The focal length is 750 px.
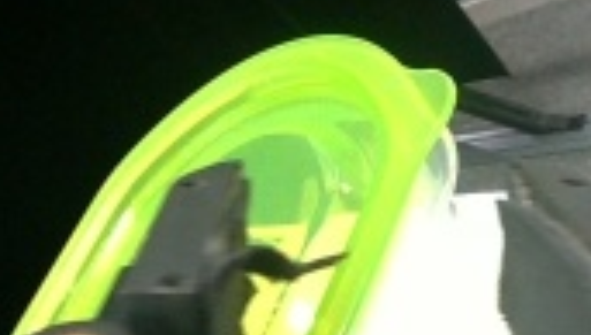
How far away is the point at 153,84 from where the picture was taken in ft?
4.653

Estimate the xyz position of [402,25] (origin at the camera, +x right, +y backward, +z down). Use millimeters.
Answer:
(213, -1489, -280)

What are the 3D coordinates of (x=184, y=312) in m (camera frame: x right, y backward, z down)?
(-0.011, -0.075, 0.015)

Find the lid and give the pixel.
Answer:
(309, 136)

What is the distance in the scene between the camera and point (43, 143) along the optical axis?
1282 millimetres

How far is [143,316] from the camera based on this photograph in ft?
0.249

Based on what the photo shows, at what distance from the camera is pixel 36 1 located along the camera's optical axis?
1.282 m

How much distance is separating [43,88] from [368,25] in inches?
25.12

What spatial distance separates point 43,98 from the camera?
50.64 inches

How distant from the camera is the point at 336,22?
1.543 meters

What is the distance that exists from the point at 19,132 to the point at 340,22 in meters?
0.663

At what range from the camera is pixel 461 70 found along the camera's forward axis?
1535mm

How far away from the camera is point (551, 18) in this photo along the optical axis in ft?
5.533
